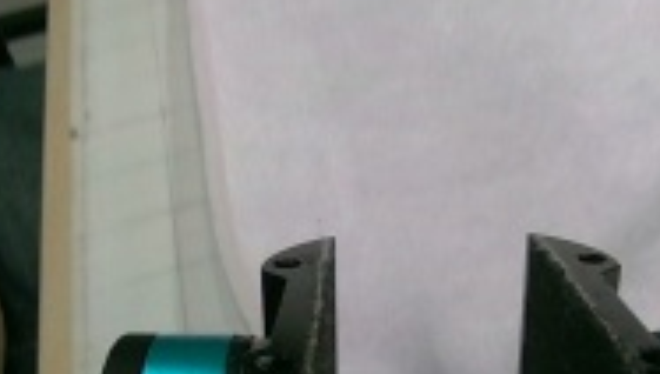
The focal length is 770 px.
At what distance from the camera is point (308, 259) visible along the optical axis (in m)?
0.101

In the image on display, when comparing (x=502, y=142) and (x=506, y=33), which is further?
(x=506, y=33)

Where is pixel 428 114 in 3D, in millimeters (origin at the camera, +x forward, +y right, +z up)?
(198, 25, 18)

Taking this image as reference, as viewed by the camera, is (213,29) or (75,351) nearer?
(75,351)

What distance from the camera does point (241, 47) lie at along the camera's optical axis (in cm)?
23.4

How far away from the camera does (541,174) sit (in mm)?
177

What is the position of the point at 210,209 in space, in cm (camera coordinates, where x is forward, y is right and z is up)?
(18.9, -2.9, -0.6)

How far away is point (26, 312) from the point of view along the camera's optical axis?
1.072ft

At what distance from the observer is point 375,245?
17.1cm

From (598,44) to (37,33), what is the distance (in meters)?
1.375

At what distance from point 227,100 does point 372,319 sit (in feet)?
0.287

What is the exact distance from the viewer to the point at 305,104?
0.691ft

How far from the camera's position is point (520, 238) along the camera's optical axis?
16.5cm

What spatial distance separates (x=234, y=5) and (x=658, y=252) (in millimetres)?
153

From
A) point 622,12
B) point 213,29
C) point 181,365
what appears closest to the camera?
point 181,365

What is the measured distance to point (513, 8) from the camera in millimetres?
222

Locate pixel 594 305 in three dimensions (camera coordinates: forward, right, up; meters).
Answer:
(0.083, 0.029, -0.013)

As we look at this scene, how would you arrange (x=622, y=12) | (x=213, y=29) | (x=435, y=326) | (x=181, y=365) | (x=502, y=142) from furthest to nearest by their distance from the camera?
(x=213, y=29), (x=622, y=12), (x=502, y=142), (x=435, y=326), (x=181, y=365)

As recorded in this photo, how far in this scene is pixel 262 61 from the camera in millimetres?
228

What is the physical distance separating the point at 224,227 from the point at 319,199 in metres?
0.024

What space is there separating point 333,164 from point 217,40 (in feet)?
0.228
